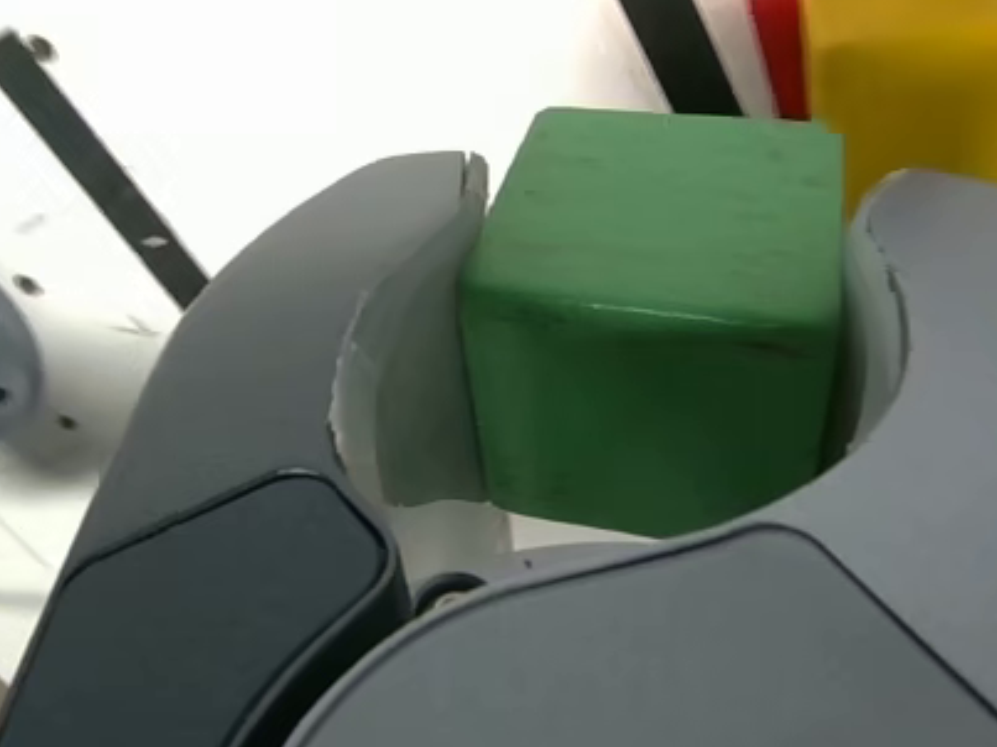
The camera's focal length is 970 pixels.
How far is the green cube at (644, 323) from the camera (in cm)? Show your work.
True size ≈ 3.8 cm
Edge pixels: (462, 315), (843, 333)
Apparent size = √((843 - 462)² + (333 - 315)²) = 381 px
Depth = focal length × true size / apparent size = 970 × 3.8 / 381 = 9.7 cm
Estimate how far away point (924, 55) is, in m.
0.165
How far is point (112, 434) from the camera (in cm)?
39.5
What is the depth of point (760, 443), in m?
0.101
